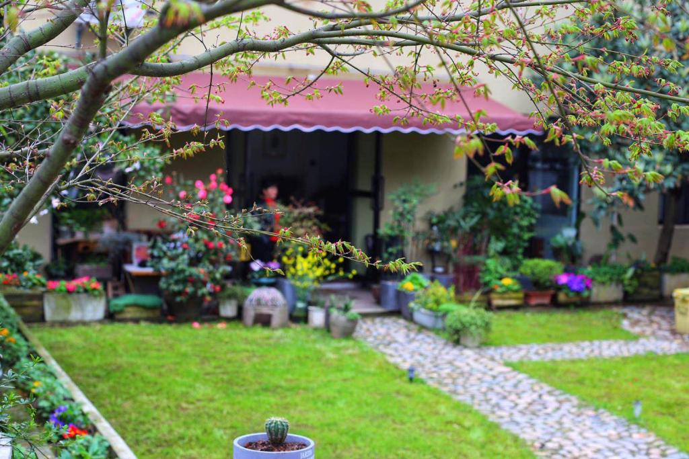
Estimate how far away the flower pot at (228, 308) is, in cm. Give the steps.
Endpoints: (218, 308), (238, 308)
True span ≈ 28.5 cm
Span in pixels = 238 - 218 = 20 px
Focal length ≈ 750 px
Depth = focal length · true span / span in pixels = 750 · 28.5 / 20 = 1068.8 cm
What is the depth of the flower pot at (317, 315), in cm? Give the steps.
Endpoints: (316, 306), (316, 328)
True span ≈ 30.5 cm
Span in pixels = 328 - 306 = 22 px
Depth = focal length · true span / span in pixels = 750 · 30.5 / 22 = 1039.8 cm
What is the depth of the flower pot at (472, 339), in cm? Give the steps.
Endpoints: (459, 337), (481, 342)
True span ≈ 29.2 cm
Span in pixels = √((481 - 459)² + (342 - 337)²) = 23 px
Depth = focal length · true span / span in pixels = 750 · 29.2 / 23 = 952.2 cm
